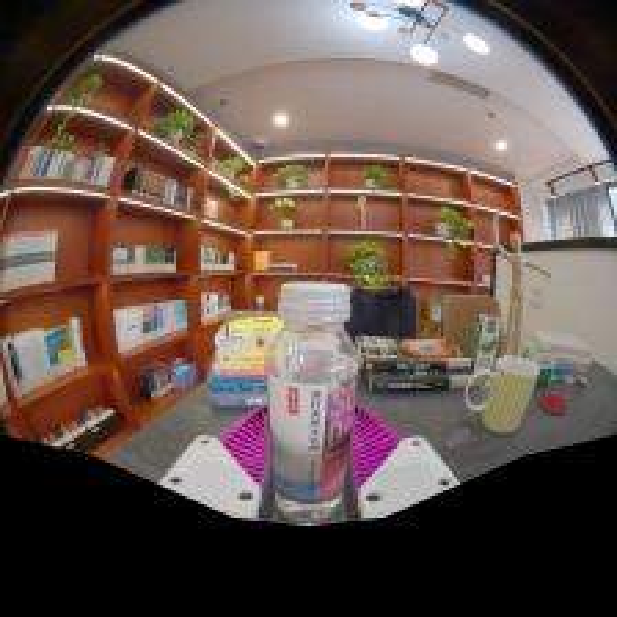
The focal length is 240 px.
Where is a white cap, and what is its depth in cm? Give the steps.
Location: (298, 304)
Endpoints: (314, 282), (314, 323)
Apparent size = 323 − 282 = 41 px
True size ≈ 1.7 cm
Depth = focal length × true size / apparent size = 240 × 1.7 / 41 = 10.0 cm
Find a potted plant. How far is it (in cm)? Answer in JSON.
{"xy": [370, 265], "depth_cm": 227.6}
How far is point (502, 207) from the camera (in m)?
2.009
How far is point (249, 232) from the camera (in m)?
2.526
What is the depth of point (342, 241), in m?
2.490
